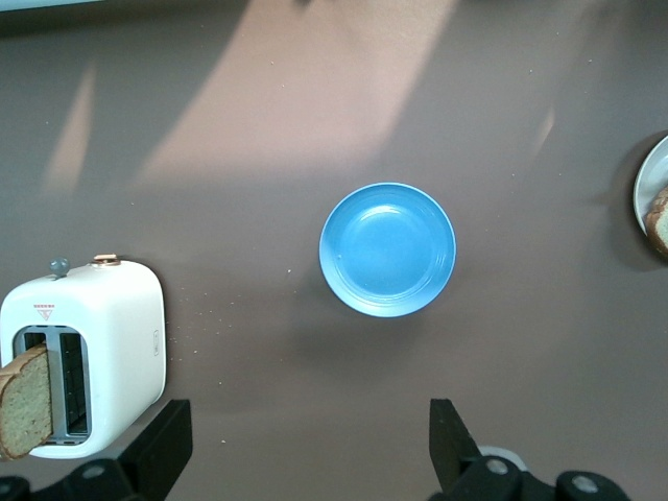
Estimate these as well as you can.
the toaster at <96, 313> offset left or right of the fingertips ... 272 millimeters left.
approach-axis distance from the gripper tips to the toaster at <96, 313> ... 302 millimeters.
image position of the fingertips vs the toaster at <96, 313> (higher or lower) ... Lower.
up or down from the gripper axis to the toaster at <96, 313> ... Down.
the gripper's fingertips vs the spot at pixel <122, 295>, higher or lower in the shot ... Lower.
